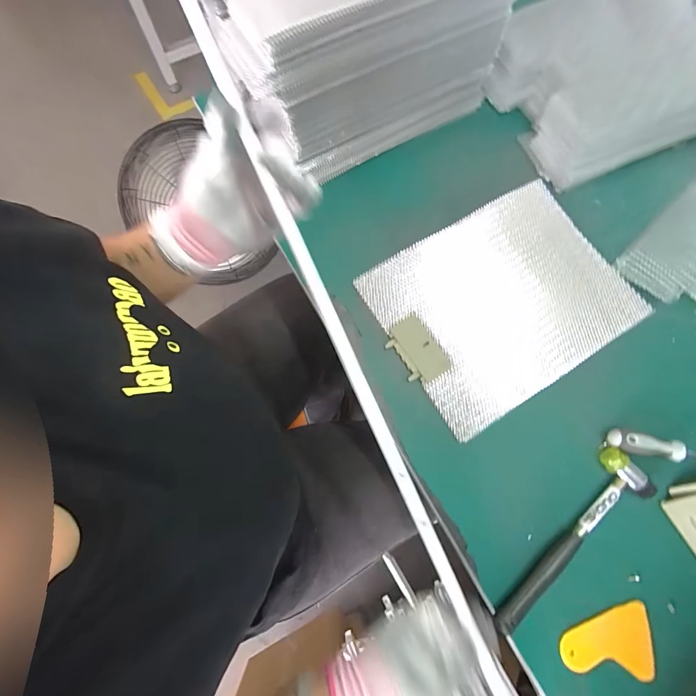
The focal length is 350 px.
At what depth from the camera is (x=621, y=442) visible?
0.413 m

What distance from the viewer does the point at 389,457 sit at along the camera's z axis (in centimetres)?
30.1

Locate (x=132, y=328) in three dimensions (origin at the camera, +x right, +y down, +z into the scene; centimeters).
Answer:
(-16.4, -1.5, 26.4)

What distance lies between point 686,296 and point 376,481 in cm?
50.0

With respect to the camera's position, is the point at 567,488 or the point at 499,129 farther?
the point at 499,129

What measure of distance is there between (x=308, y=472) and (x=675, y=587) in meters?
0.452

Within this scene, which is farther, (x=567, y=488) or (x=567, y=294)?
(x=567, y=294)

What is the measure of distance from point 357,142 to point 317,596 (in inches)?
26.45

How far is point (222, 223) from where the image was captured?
0.305 meters

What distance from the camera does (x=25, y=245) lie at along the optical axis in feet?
0.789

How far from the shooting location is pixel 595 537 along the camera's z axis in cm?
42.0

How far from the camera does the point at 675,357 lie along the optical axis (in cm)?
46.0

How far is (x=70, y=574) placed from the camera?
18.7 centimetres

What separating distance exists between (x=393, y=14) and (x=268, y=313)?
0.435 meters

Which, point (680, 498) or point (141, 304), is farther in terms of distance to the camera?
point (680, 498)

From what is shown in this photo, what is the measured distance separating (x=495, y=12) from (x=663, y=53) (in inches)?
11.17

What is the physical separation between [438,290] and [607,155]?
0.314 metres

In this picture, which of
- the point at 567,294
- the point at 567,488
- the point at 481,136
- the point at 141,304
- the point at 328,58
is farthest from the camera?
the point at 481,136

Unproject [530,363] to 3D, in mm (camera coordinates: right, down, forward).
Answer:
(236, 20, 450)

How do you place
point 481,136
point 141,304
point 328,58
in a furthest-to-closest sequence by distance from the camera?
point 481,136 > point 328,58 > point 141,304

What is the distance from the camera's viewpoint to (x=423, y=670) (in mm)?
331

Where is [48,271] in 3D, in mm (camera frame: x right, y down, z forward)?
(-205, -53, 238)

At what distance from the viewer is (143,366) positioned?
25.9 centimetres
